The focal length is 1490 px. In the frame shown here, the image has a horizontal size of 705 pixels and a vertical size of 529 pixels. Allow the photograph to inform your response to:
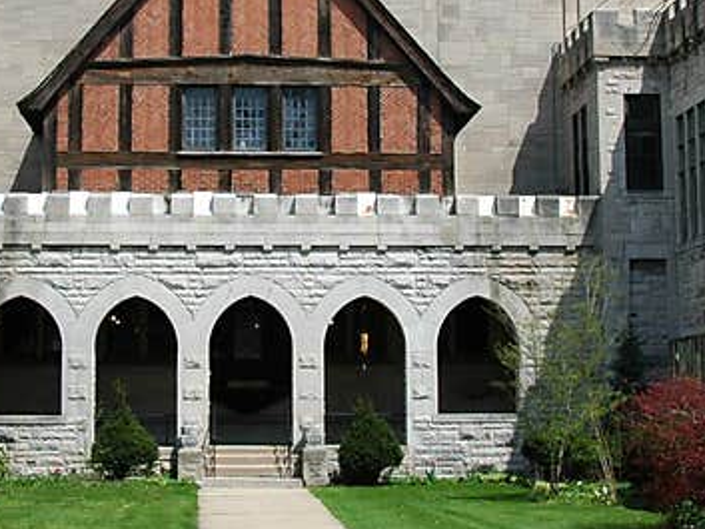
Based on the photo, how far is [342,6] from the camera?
31.9 m

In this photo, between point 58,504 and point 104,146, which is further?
point 104,146

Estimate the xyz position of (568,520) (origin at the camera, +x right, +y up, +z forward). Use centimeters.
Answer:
(278, -330, 1945)

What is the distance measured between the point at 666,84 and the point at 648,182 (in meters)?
2.20

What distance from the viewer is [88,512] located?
20.0m

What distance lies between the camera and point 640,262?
100ft

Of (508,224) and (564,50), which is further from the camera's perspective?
(564,50)

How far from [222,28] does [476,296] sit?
795cm

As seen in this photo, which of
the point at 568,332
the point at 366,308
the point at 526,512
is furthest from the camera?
the point at 366,308

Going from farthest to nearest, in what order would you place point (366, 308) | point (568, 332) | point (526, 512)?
point (366, 308)
point (568, 332)
point (526, 512)

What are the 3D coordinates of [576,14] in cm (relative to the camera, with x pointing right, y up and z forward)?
(575, 643, 3847)

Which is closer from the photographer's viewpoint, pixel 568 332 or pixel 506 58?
pixel 568 332

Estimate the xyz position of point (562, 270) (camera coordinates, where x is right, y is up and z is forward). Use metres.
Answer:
(4.19, -0.11, 30.04)

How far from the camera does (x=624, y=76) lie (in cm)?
3206

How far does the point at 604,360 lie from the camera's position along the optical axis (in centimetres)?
2894

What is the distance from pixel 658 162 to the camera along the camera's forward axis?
31293mm

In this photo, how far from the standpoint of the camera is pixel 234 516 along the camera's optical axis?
20399mm

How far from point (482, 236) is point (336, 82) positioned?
16.2 ft

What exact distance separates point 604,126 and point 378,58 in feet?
16.4

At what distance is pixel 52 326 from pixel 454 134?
993cm

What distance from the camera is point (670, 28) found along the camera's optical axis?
30974 millimetres

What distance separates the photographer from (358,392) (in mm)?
33526

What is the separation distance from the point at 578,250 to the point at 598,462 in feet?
18.3
